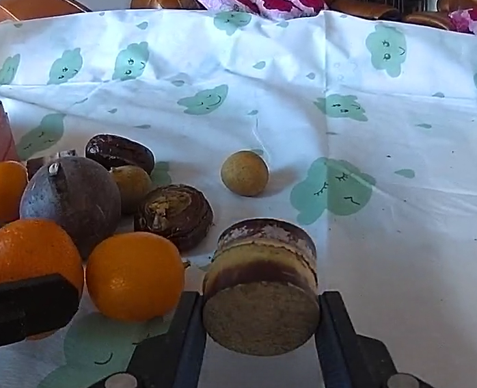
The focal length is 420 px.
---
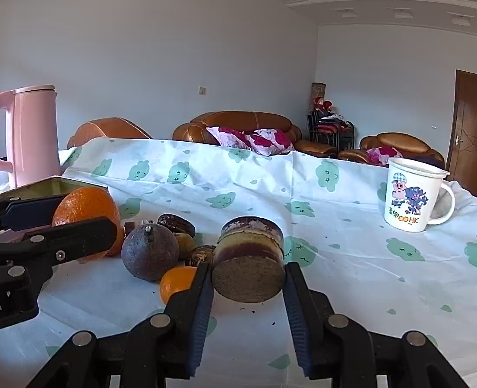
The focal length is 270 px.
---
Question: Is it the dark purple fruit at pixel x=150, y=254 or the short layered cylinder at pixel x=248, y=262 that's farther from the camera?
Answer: dark purple fruit

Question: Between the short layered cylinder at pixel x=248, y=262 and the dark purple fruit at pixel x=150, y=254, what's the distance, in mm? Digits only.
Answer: 121

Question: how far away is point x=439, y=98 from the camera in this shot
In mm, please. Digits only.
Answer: 3030

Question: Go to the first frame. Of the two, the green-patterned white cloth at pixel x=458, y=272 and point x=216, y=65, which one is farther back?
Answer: point x=216, y=65

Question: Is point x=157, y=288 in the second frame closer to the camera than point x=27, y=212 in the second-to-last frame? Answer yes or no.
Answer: No

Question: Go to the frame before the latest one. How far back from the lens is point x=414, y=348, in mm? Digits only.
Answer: 143

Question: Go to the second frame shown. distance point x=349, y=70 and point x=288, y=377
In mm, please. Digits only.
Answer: 4917

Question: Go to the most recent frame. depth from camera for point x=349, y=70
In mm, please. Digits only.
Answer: 4037

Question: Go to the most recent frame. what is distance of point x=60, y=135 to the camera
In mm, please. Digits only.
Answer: 2033

